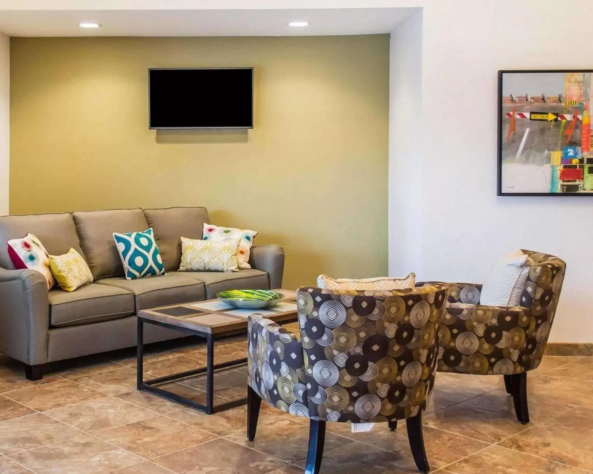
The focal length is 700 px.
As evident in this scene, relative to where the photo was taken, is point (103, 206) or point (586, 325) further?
point (103, 206)

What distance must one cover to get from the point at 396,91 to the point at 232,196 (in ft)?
5.36

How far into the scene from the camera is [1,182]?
577cm

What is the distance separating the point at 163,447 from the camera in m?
3.14

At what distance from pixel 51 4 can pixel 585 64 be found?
371 cm

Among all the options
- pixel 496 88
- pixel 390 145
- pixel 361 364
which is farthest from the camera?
pixel 390 145

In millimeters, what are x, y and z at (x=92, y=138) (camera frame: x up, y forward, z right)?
(835, 5955, -1737)

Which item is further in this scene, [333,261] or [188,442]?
[333,261]

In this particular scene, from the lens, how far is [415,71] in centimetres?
507

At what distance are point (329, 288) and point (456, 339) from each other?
1.06 meters

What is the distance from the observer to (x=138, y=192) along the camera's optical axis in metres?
5.99

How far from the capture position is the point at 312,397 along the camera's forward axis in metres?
2.74

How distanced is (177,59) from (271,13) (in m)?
1.19

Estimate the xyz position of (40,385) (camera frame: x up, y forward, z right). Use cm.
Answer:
(-86, 407, -148)

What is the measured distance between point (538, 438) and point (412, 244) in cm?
211

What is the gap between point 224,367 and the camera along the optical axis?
14.4 ft

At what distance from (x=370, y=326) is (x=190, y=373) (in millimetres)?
1970

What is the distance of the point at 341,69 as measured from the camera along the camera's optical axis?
5926 mm

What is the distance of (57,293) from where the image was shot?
4437mm

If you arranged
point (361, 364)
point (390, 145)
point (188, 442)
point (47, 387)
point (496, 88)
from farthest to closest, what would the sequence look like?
point (390, 145)
point (496, 88)
point (47, 387)
point (188, 442)
point (361, 364)

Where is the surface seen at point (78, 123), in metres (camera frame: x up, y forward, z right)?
(0.96, 5.94, -1.85)

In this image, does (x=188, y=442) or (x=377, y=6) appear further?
(x=377, y=6)

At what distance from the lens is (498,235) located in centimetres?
488
